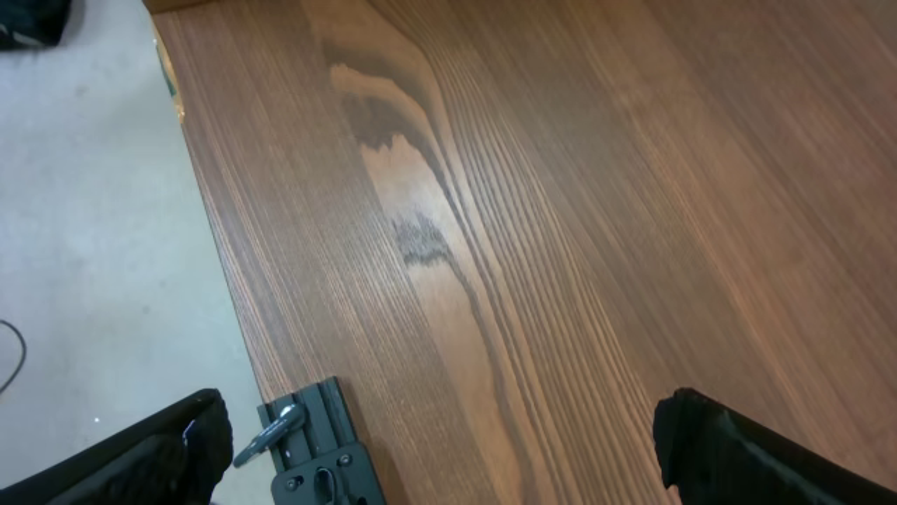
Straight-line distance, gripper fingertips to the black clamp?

~0.282 meters.

